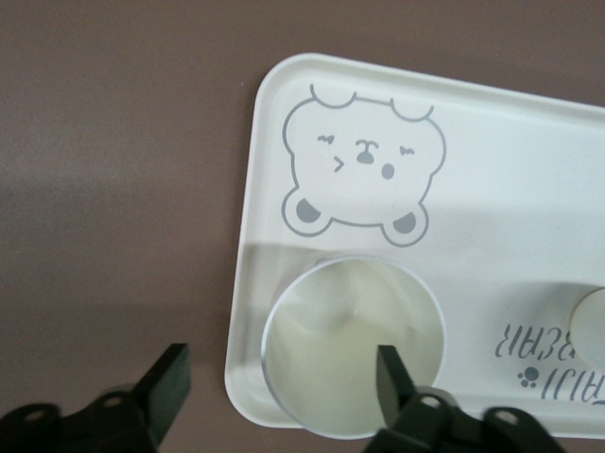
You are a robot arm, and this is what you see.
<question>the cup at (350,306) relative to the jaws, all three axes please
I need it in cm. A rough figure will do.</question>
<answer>right 4 centimeters / up 1 centimeter / forward 6 centimeters</answer>
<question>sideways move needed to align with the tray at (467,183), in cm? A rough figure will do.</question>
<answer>right 11 centimeters</answer>
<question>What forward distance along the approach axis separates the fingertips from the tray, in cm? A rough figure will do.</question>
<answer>8 centimeters</answer>
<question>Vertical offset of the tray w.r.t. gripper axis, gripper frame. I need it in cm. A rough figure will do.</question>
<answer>up 9 centimeters</answer>
